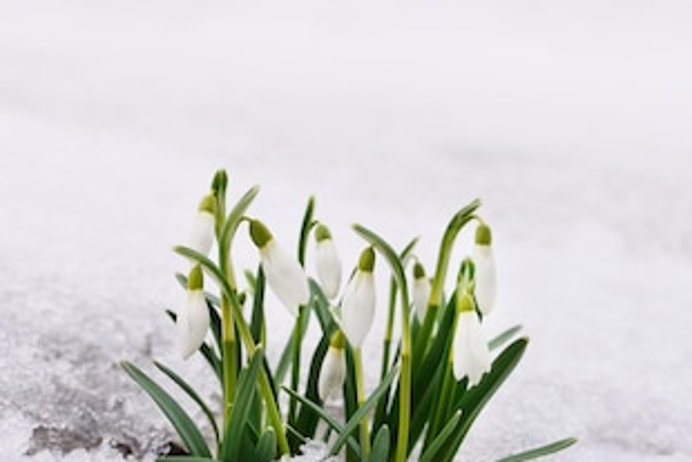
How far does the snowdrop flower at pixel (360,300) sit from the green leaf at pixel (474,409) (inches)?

2.5 inches.

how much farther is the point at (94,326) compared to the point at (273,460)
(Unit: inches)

3.7 inches.

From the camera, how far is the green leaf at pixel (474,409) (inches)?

17.5 inches.

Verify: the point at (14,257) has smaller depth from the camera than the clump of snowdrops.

No.

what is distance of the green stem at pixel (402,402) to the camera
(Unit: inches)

17.3 inches.

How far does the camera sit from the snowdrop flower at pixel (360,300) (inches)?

15.9 inches.

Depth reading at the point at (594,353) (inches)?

23.1 inches.

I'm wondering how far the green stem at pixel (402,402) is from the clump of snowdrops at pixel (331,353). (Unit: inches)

1.0 inches.

